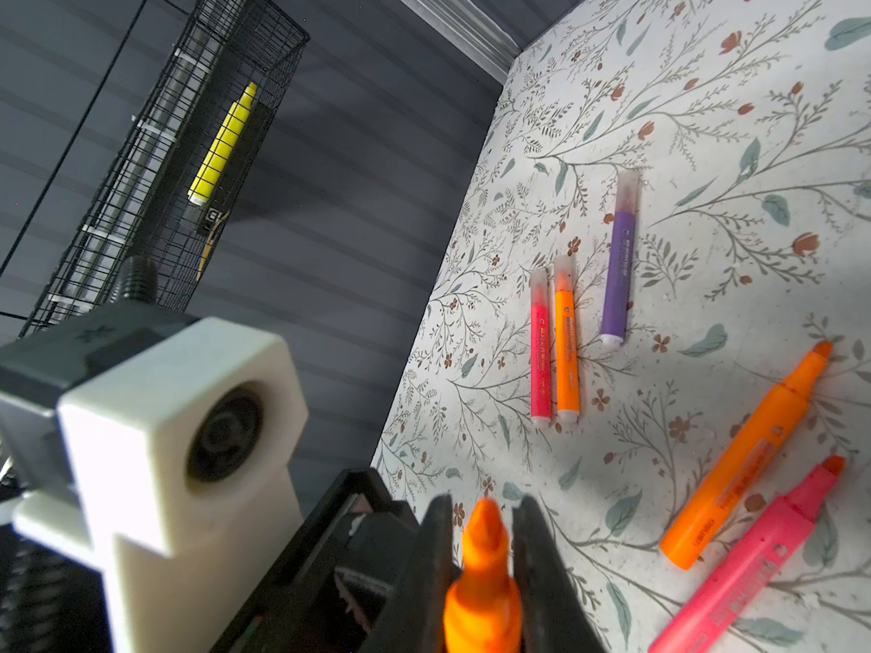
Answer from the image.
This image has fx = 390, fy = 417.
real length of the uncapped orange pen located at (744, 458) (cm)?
about 11.8 cm
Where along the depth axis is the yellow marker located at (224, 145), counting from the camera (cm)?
about 37.1 cm
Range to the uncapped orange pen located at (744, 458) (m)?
about 0.176 m
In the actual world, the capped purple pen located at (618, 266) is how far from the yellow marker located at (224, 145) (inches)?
about 14.8 in
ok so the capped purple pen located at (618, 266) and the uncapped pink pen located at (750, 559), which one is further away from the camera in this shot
the capped purple pen
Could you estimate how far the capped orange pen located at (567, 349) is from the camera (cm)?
about 29.4 cm
